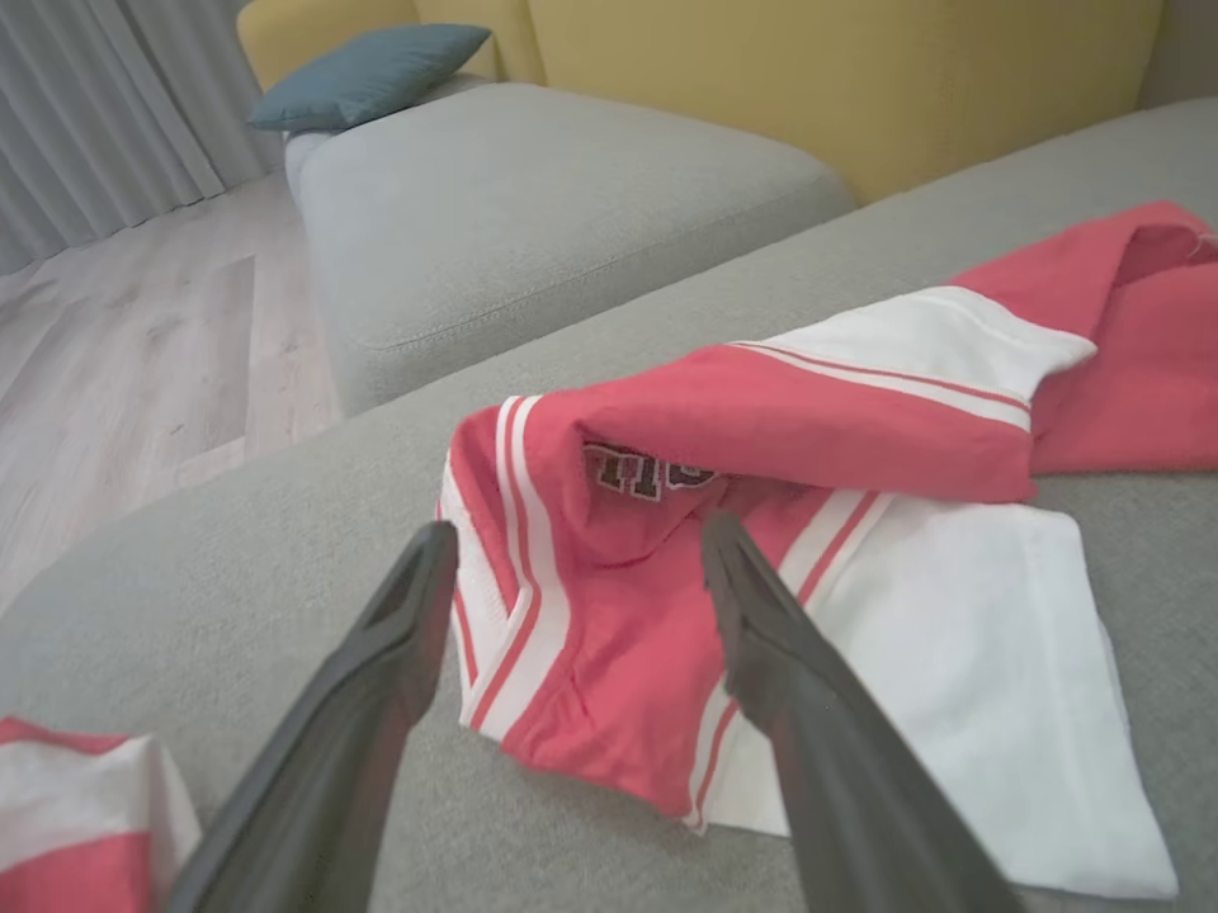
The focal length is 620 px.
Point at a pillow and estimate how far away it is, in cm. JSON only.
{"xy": [367, 77], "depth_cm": 136.8}
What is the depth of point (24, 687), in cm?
28.4
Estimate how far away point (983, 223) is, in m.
0.38
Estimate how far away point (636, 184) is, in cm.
63.1
